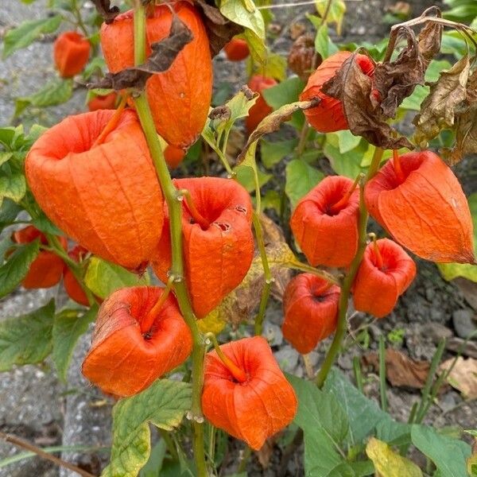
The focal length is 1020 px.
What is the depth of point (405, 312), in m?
0.750
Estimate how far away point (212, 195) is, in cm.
40.0
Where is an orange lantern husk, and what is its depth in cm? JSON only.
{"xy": [98, 186], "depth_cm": 34.2}
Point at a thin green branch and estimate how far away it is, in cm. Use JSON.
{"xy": [350, 277], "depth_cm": 48.1}
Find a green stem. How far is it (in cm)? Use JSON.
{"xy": [176, 243], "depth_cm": 37.9}
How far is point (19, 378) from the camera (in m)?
0.736
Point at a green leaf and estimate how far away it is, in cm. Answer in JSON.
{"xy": [68, 335], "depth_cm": 55.8}
